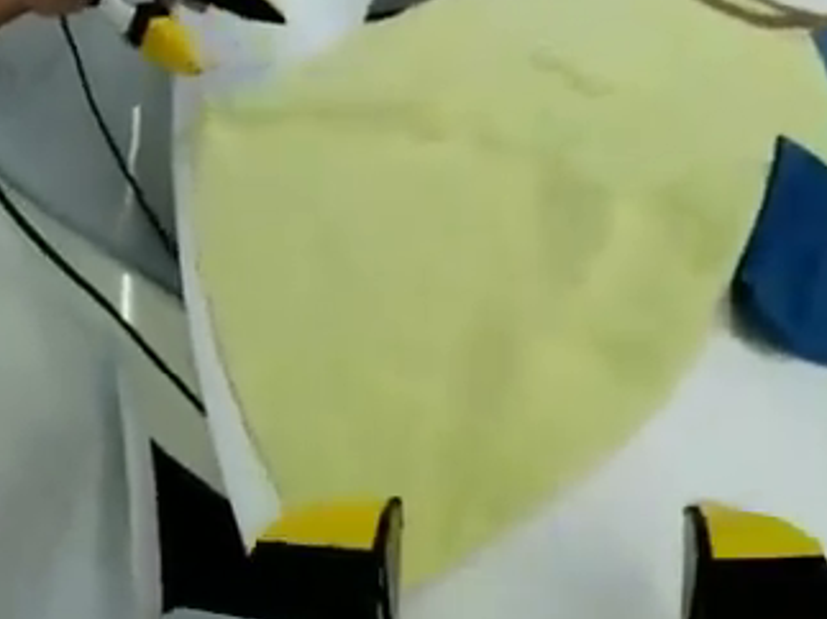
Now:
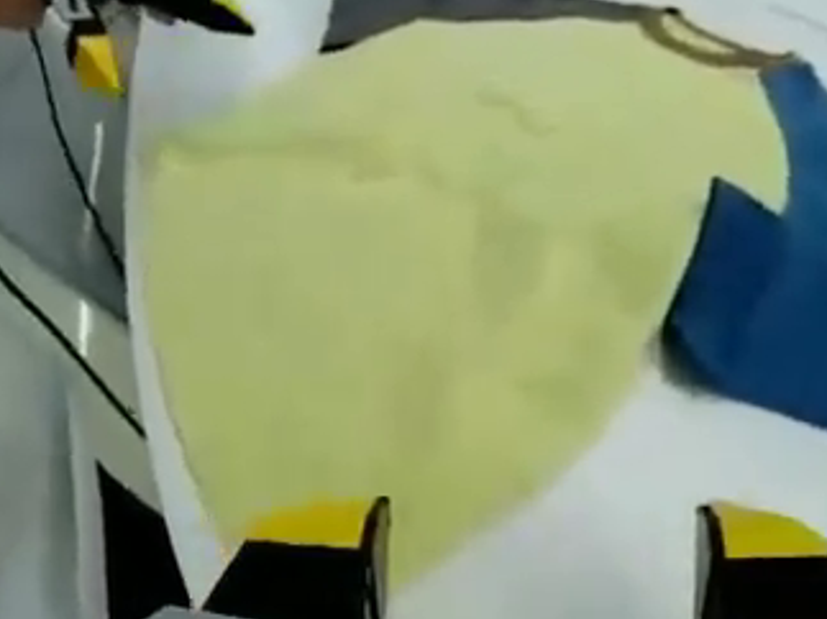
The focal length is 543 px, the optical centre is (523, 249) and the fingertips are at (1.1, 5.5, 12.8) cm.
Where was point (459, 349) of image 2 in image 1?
[523, 309]
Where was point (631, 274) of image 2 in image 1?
[697, 235]
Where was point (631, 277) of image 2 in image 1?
[697, 237]
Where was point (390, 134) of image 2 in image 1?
[442, 99]
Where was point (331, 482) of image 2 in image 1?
[399, 446]
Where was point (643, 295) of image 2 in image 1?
[711, 255]
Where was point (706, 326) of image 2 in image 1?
[776, 286]
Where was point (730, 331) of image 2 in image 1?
[799, 290]
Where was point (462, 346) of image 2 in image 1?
[526, 307]
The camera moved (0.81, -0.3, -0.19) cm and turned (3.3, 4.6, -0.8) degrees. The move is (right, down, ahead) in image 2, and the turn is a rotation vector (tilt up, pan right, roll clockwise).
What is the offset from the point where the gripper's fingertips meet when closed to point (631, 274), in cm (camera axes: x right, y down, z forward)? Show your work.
In image 1: (697, 235)
Lens distortion: too large to triangulate
Estimated depth ≈ 20.4 cm
Right of the camera = (x - centre x) · depth / focal length = (631 - 523) · 20.4 / 543 = 4.1 cm
Down from the camera = (y - centre y) · depth / focal length = (274 - 249) · 20.4 / 543 = 0.9 cm
Offset = (right, down, depth) - fingertips = (4.1, 0.9, 20.4) - (1.1, 5.5, 12.8) = (3.0, -4.6, 7.6) cm
Would closing now pinch that exact spot? no
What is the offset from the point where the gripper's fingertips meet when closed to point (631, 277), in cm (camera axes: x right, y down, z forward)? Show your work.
In image 1: (697, 237)
Lens distortion: too large to triangulate
Estimated depth ≈ 20.3 cm
Right of the camera = (x - centre x) · depth / focal length = (631 - 523) · 20.3 / 543 = 4.0 cm
Down from the camera = (y - centre y) · depth / focal length = (277 - 249) · 20.3 / 543 = 1.0 cm
Offset = (right, down, depth) - fingertips = (4.0, 1.0, 20.3) - (1.1, 5.5, 12.8) = (2.9, -4.5, 7.5) cm
Would closing now pinch that exact spot? no
